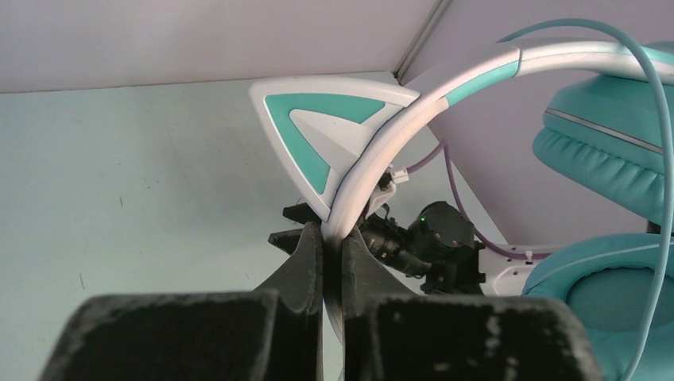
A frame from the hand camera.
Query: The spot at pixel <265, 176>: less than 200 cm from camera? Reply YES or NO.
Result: YES.
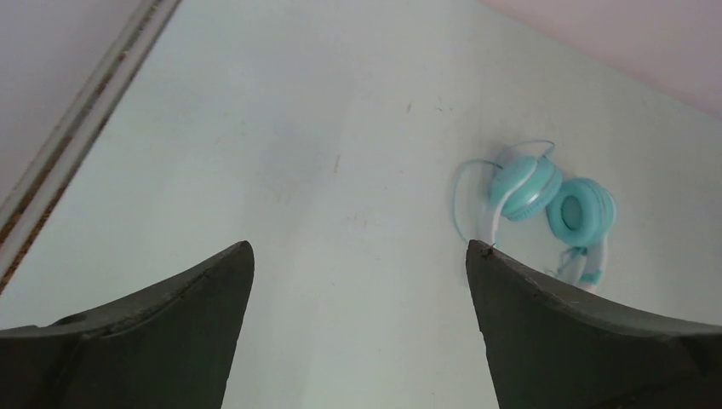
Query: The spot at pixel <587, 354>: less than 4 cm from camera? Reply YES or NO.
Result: NO.
